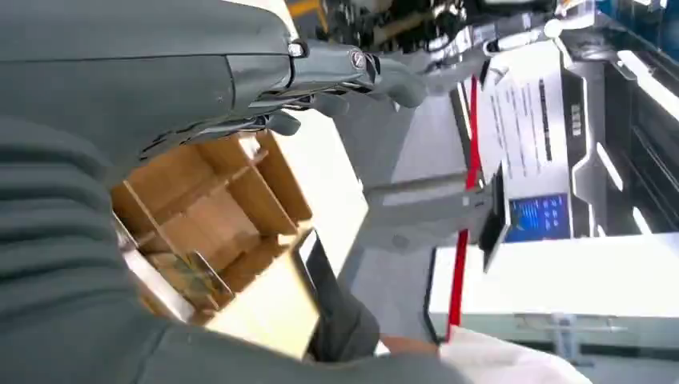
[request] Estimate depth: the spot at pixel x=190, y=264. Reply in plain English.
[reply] Depth: 28.7 cm.
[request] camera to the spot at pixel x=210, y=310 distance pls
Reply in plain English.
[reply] Looks like 30.4 cm.
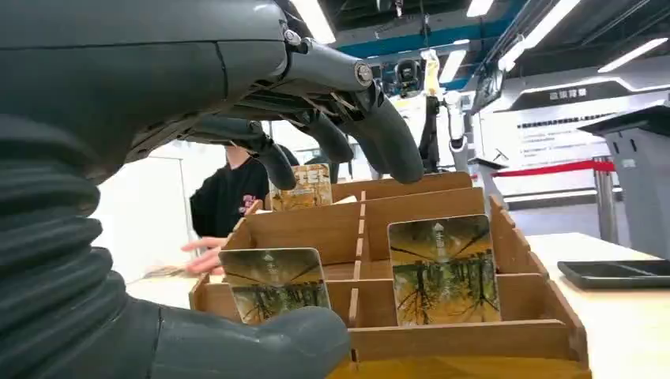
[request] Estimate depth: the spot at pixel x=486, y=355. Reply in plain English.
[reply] Depth: 14.0 cm.
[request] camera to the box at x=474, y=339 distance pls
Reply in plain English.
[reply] Looks like 14.0 cm.
